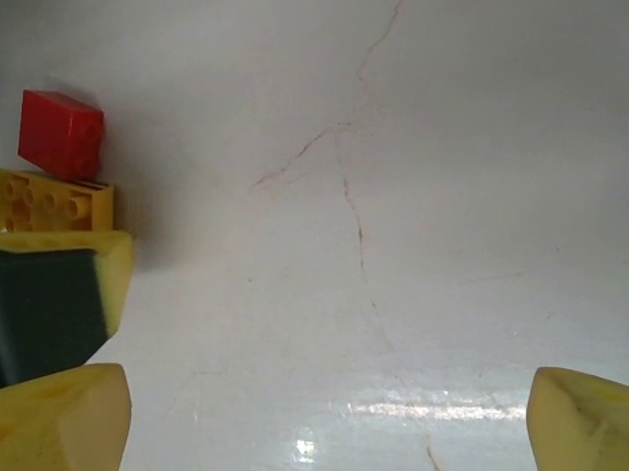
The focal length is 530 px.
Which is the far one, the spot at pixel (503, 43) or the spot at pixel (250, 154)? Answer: The spot at pixel (250, 154) is the more distant one.
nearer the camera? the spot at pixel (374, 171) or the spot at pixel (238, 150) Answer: The spot at pixel (374, 171).
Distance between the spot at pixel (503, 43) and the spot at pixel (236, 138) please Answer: Approximately 10 cm.
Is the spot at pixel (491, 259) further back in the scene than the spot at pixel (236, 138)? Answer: no
